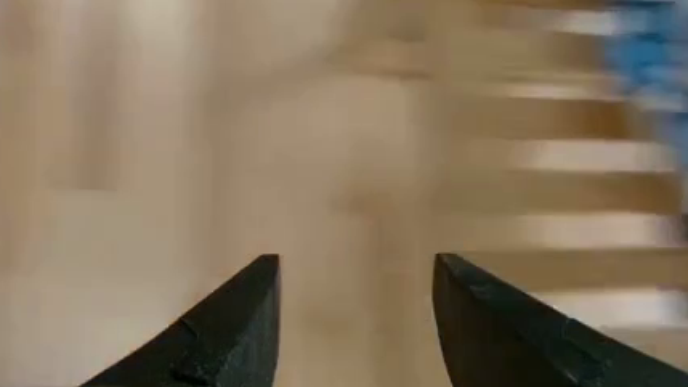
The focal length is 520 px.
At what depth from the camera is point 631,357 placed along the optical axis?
0.224ft

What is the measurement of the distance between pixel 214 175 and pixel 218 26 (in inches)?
4.03

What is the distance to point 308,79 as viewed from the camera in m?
0.352

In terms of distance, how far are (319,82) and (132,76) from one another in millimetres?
121

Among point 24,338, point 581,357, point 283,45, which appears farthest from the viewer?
point 283,45

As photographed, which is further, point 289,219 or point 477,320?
point 289,219

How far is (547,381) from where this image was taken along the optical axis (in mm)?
68

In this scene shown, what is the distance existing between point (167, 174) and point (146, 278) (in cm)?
6.4

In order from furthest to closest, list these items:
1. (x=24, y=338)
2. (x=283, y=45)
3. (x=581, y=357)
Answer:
(x=283, y=45), (x=24, y=338), (x=581, y=357)

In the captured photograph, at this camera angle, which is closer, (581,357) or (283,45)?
(581,357)

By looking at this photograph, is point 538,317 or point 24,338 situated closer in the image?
point 538,317

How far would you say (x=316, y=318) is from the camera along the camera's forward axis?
12.66 inches

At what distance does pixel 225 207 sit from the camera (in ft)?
1.046

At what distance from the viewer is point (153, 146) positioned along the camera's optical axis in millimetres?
314

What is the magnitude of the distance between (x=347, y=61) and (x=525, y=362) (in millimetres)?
312

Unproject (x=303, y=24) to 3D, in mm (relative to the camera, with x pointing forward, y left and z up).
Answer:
(360, 28, 116)

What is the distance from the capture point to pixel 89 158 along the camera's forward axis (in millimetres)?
302

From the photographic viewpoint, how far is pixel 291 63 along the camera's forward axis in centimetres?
35.1

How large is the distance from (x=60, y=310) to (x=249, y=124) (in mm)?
156

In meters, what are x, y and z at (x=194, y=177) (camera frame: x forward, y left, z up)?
(0.317, 0.092, 0.010)

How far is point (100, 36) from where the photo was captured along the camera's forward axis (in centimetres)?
31.9

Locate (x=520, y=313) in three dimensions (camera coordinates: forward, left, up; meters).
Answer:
(0.080, -0.026, -0.018)
